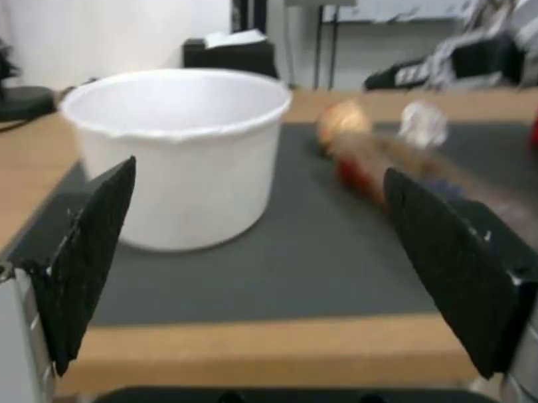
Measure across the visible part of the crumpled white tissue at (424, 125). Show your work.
True size ≈ 6.5 cm
Edges: (400, 121), (447, 129)
Apparent size = √((447 - 400)² + (129 - 121)²) = 48 px
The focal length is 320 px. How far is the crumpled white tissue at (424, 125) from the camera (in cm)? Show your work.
Distance = focal length · true size / apparent size = 320 · 6.5 / 48 = 43.3 cm
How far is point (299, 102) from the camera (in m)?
0.72
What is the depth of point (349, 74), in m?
3.16
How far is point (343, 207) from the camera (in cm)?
35.4
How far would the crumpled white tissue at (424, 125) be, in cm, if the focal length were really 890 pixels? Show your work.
Distance = focal length · true size / apparent size = 890 · 6.5 / 48 = 120.5 cm
